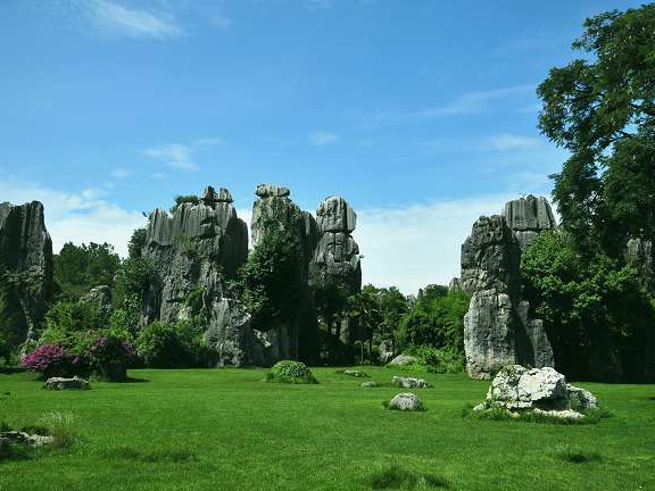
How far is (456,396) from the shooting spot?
27832 millimetres

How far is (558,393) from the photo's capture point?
1936 centimetres

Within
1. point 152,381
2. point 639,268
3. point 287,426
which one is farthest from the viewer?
point 639,268

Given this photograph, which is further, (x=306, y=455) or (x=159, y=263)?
(x=159, y=263)

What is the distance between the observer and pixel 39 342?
131 ft

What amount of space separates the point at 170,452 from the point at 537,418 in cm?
1092

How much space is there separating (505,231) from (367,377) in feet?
48.4

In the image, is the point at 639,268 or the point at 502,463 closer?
the point at 502,463

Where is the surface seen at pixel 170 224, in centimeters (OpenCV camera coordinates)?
(-1516, -202, 6426)

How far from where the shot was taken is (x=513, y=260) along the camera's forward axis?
152 ft

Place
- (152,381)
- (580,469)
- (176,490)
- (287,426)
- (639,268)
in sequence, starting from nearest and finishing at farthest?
(176,490) < (580,469) < (287,426) < (152,381) < (639,268)

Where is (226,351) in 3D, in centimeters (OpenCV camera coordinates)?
(-764, 808, 5061)

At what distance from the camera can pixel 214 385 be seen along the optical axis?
31.4 m

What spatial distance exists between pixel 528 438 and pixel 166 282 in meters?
49.8

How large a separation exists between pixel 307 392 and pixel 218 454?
14848mm

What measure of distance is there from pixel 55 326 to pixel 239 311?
51.3 ft

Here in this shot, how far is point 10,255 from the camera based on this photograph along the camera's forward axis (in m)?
52.8

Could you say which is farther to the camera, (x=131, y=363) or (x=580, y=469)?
(x=131, y=363)

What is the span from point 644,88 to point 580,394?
37.2 ft

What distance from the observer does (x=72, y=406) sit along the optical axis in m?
20.2

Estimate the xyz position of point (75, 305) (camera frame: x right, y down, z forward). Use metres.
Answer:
(-17.83, 4.23, 47.41)

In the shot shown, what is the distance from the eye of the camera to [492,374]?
139 feet

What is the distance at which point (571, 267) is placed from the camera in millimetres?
50284
